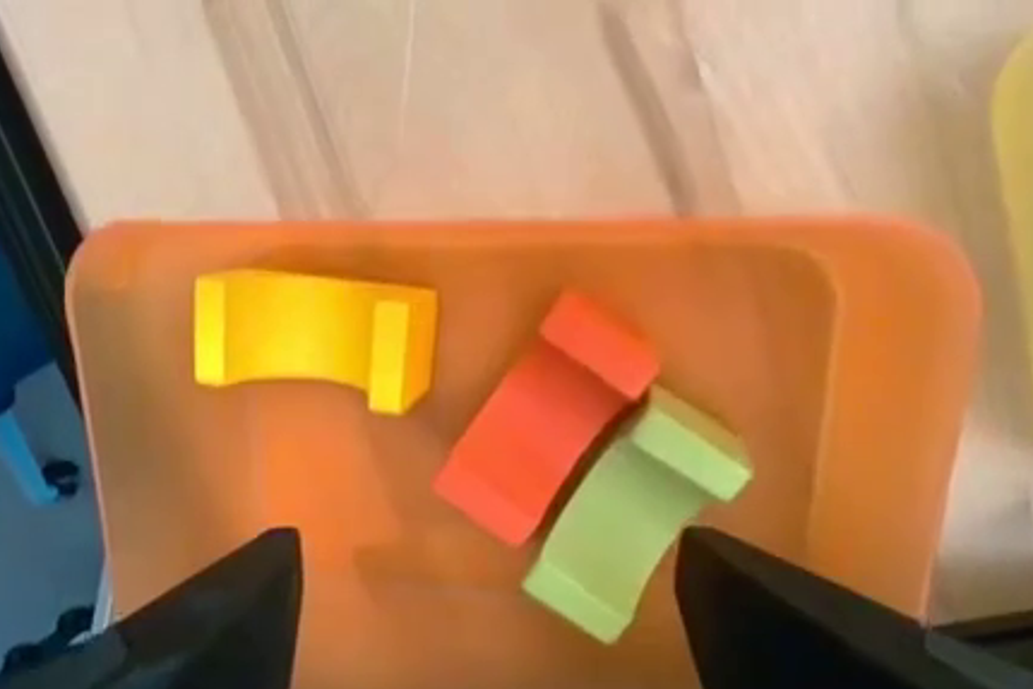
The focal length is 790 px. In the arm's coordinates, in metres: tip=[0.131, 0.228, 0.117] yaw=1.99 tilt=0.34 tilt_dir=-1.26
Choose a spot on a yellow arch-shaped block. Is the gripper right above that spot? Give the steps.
Yellow arch-shaped block: at (289, 325)
Spot straight below the gripper: (596, 387)
Error right in the picture ≈ -0.082 m
Error up in the picture ≈ 0.012 m
Picture right, in the arm's axes = (cos(yaw), sin(yaw)) = (cos(1.99), sin(1.99)) = (-0.407, 0.913)
Picture up, in the arm's axes = (-sin(yaw), cos(yaw)) = (-0.913, -0.407)
Move = error right · picture right + error up · picture up = -0.082 · (-0.407, 0.913) + 0.012 · (-0.913, -0.407) = (0.022, -0.080) m
New position = tip + move = (0.131, 0.228) + (0.022, -0.080) = (0.153, 0.148) m
Length of the move = √(0.022² + (-0.080)²) = 0.083 m
Lined up (within 0.02 m)? 0.083 ≥ 0.02, so no
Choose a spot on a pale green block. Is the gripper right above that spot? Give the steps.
Pale green block: at (635, 502)
Spot straight below the gripper: (596, 387)
Error right in the picture ≈ 0.012 m
Error up in the picture ≈ -0.030 m
Picture right, in the arm's axes = (cos(yaw), sin(yaw)) = (cos(1.99), sin(1.99)) = (-0.407, 0.913)
Picture up, in the arm's axes = (-sin(yaw), cos(yaw)) = (-0.913, -0.407)
Move = error right · picture right + error up · picture up = 0.012 · (-0.407, 0.913) + (-0.030) · (-0.913, -0.407) = (0.023, 0.023) m
New position = tip + move = (0.131, 0.228) + (0.023, 0.023) = (0.154, 0.251) m
Length of the move = √(0.023² + 0.023²) = 0.033 m
Lined up (within 0.02 m)? 0.033 ≥ 0.02, so no
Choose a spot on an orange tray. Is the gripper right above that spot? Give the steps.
Orange tray: at (805, 315)
Spot straight below the gripper: (596, 387)
Error right in the picture ≈ 0.048 m
Error up in the picture ≈ 0.017 m
Picture right, in the arm's axes = (cos(yaw), sin(yaw)) = (cos(1.99), sin(1.99)) = (-0.407, 0.913)
Picture up, in the arm's axes = (-sin(yaw), cos(yaw)) = (-0.913, -0.407)
Move = error right · picture right + error up · picture up = 0.048 · (-0.407, 0.913) + 0.017 · (-0.913, -0.407) = (-0.035, 0.037) m
New position = tip + move = (0.131, 0.228) + (-0.035, 0.037) = (0.096, 0.265) m
Length of the move = √((-0.035)² + 0.037²) = 0.051 m
Lined up (within 0.02 m)? 0.051 ≥ 0.02, so no
